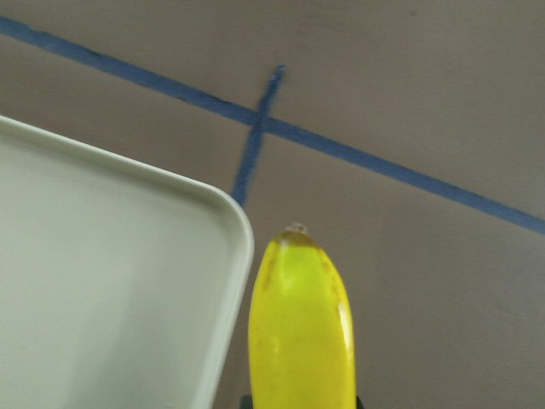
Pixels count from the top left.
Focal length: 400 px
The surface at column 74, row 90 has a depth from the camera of 0.225 m.
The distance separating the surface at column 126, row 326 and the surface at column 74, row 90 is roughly 0.136 m.
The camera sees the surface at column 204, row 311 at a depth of 0.227 m.
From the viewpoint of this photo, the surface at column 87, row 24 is 0.229 m away.
